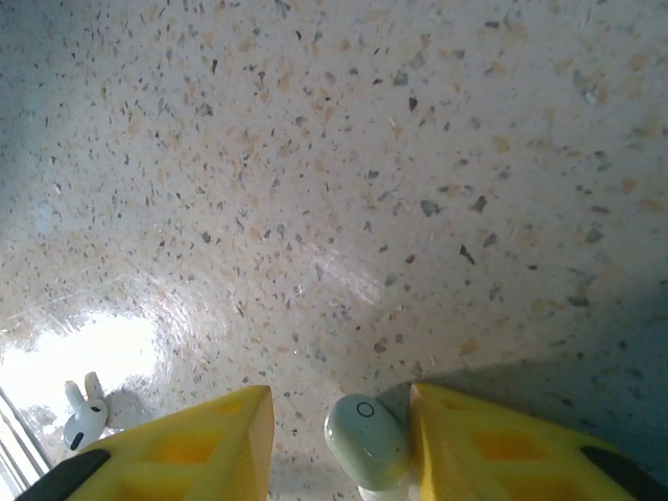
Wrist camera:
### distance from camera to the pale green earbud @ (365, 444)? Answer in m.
~0.088 m

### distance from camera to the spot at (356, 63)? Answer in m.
~0.087 m

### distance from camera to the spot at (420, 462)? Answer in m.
~0.085 m

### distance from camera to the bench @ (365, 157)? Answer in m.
~0.089 m

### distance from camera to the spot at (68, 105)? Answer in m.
~0.156 m

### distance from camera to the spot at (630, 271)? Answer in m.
~0.066 m

